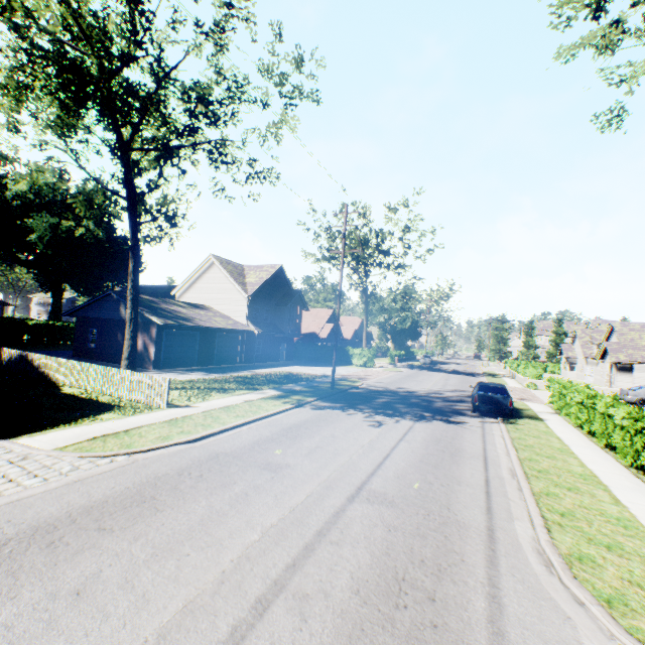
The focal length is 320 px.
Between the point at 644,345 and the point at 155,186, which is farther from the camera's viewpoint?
the point at 644,345

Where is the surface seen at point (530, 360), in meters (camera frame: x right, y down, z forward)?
(47.67, 8.66, 73.88)

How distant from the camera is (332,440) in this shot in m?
10.8

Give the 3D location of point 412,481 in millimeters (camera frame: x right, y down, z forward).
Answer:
(2290, 4030, 8188)

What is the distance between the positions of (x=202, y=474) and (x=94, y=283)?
55157mm

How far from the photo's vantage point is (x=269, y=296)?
36.2 m

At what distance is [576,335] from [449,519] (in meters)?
57.1

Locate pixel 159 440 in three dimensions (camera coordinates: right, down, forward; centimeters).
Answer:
(-468, 341, 928)

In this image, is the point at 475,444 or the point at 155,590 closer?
the point at 155,590

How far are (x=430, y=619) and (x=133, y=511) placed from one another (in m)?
5.16

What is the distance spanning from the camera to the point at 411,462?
9484mm

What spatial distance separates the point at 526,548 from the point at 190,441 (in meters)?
8.53

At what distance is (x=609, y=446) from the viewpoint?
12.8 meters

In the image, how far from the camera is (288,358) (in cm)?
4075

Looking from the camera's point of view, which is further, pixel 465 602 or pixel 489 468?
pixel 489 468

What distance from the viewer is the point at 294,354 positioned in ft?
146

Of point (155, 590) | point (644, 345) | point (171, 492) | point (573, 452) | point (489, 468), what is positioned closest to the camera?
point (155, 590)

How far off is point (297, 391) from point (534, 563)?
14530 mm

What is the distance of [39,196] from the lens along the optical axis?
45.7 m

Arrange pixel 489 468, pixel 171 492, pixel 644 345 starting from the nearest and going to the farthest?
pixel 171 492 → pixel 489 468 → pixel 644 345

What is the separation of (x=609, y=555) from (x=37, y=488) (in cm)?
1064

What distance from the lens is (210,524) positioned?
569 cm

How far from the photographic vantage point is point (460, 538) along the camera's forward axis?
5.90 meters
